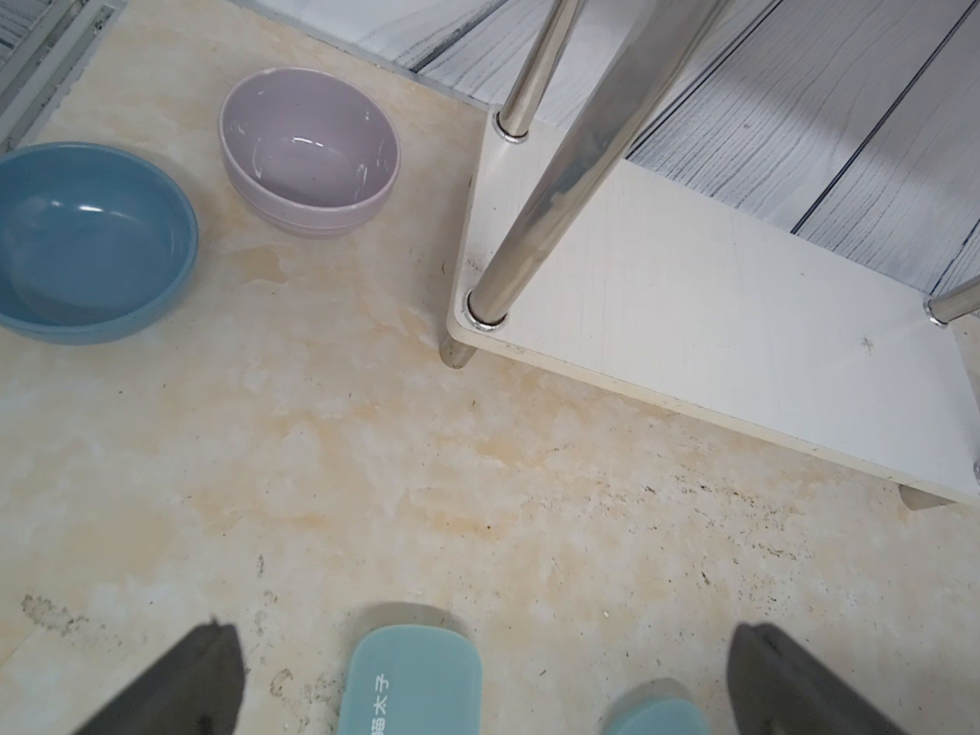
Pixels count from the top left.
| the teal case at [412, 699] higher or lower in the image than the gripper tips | Lower. |
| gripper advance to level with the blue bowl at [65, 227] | 0.249 m. |
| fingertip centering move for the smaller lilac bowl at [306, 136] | 0.118 m left, 0.038 m up. |
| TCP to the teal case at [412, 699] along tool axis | 0.107 m. |
